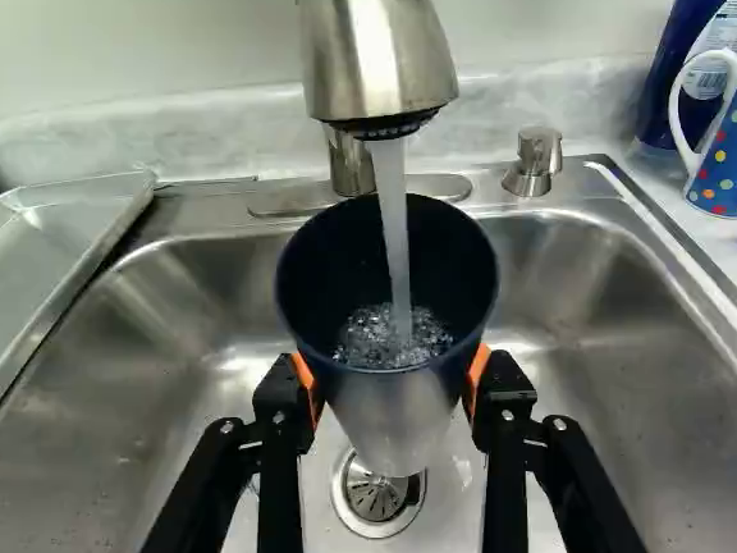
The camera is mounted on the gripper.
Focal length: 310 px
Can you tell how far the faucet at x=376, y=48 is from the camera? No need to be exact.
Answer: Roughly 9 cm
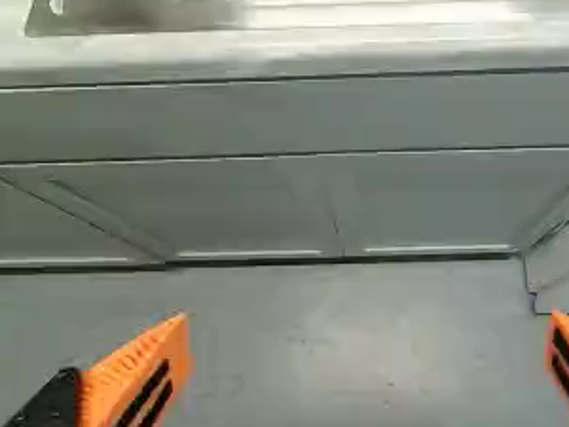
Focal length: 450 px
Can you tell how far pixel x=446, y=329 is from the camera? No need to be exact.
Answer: Roughly 108 cm
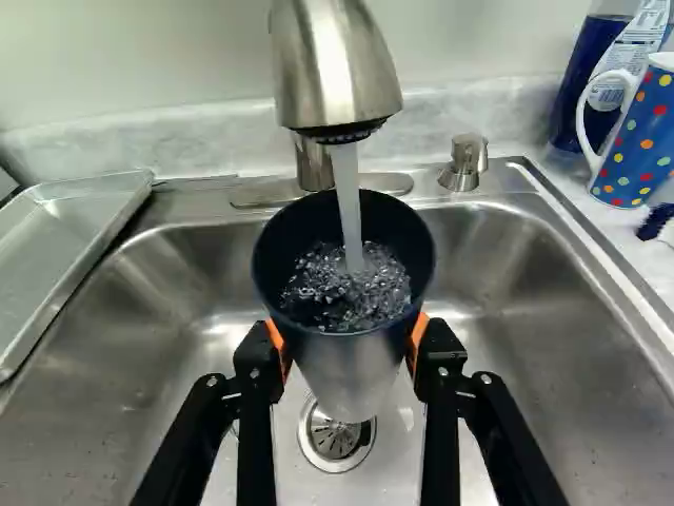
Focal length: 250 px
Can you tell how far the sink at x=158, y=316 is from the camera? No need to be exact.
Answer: Roughly 36 cm
